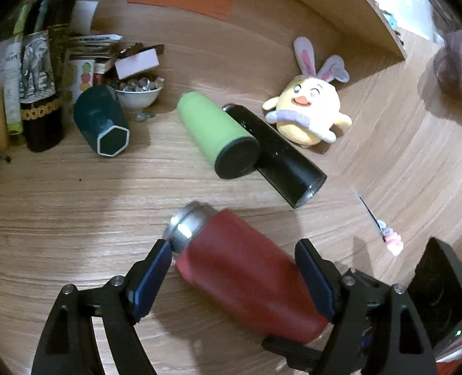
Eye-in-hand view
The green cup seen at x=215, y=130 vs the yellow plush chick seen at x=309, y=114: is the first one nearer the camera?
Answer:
Yes
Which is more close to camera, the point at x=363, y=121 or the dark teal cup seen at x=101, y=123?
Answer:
The closer one is the dark teal cup seen at x=101, y=123.
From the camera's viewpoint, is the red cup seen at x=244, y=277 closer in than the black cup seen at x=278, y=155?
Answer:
Yes
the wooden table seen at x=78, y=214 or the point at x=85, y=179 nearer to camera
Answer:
The nearer one is the wooden table seen at x=78, y=214.
